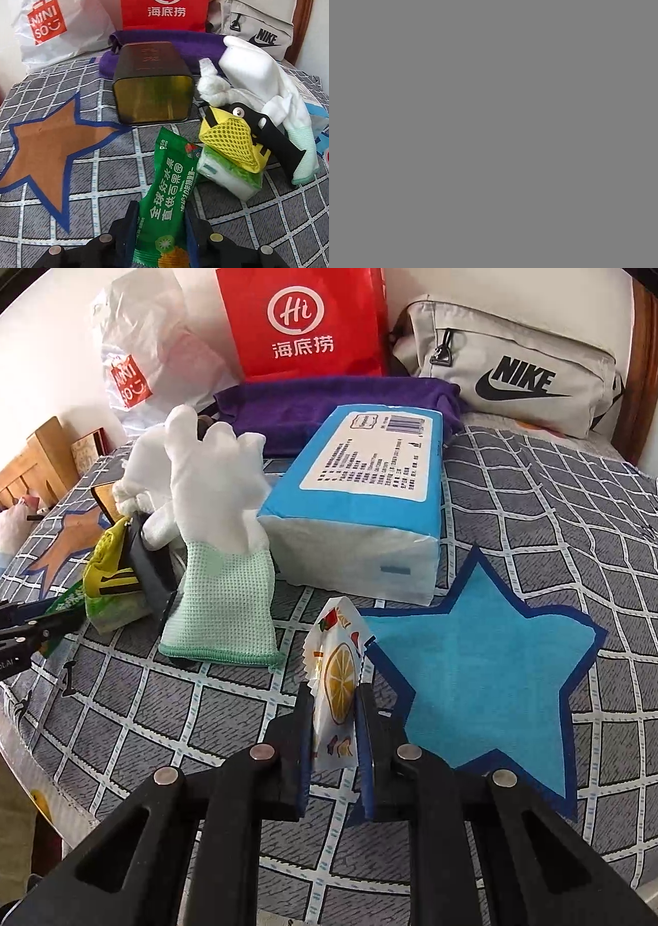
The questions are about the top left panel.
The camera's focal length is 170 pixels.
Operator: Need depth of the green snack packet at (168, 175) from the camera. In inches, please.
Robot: 4.9 inches
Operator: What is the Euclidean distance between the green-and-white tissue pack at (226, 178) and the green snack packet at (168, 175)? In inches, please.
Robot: 1.7 inches
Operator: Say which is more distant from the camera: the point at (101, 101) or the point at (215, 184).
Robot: The point at (101, 101)
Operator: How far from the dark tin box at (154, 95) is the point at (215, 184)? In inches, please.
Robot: 4.1 inches
